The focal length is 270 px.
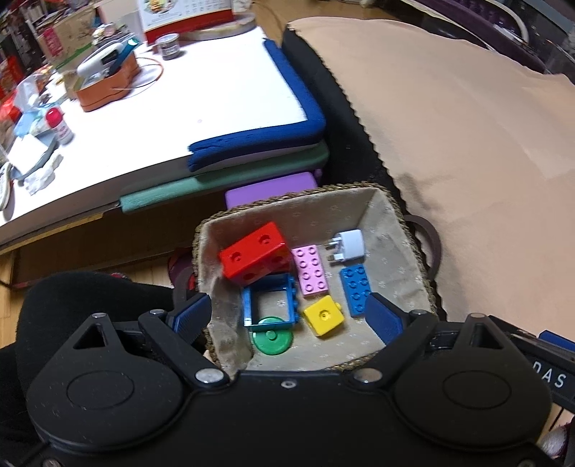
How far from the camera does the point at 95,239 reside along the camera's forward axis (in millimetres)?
595

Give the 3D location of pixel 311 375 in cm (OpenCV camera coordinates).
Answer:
(0.5, 3.5, 6.1)

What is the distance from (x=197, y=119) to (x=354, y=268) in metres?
0.333

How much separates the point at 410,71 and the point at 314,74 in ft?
0.554

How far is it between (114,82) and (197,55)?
21.1 centimetres

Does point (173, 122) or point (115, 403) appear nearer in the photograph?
point (115, 403)

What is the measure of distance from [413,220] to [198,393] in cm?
27.4

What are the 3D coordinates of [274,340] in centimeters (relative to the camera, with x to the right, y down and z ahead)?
(-1.8, 12.5, 30.1)

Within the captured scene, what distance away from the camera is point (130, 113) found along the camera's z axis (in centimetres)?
40.5

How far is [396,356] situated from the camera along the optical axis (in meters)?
0.067

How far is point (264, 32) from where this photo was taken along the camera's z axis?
0.574m

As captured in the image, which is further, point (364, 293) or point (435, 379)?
point (364, 293)

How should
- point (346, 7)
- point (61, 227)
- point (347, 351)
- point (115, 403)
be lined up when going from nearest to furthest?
point (115, 403), point (347, 351), point (61, 227), point (346, 7)

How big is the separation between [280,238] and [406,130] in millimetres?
207

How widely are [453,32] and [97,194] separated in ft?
4.968

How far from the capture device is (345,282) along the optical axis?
32.5 cm

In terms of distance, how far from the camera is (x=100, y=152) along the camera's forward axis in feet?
1.187

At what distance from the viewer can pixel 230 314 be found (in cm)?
28.5

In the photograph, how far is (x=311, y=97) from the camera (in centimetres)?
41.7

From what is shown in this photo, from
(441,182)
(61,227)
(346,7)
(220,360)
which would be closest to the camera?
(220,360)

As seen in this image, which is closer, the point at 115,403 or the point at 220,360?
the point at 115,403

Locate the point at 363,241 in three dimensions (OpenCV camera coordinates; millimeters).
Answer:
(97, 10, 347)

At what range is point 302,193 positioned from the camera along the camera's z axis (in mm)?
296
